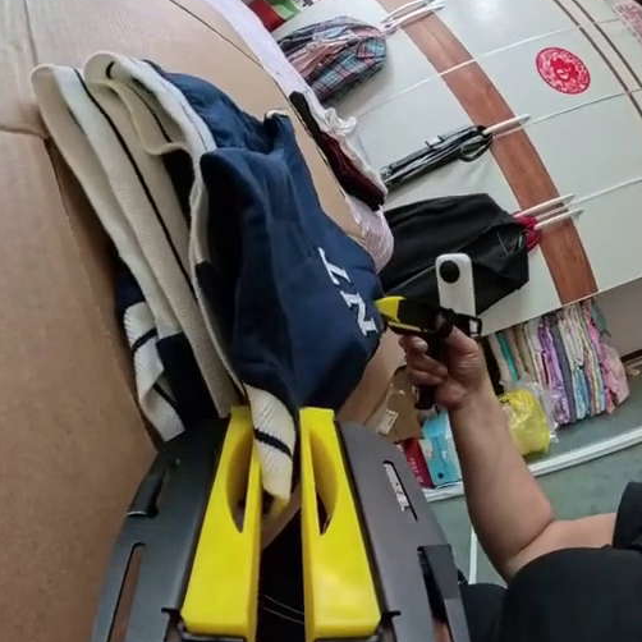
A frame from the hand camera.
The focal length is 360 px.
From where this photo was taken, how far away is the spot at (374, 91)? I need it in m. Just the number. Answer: 2.41
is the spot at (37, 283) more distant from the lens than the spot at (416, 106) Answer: no
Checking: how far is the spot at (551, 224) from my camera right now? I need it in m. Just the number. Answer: 2.10
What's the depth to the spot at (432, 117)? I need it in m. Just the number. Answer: 2.30
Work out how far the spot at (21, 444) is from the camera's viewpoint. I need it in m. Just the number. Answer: 0.09
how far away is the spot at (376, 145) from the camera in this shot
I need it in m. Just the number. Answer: 2.46
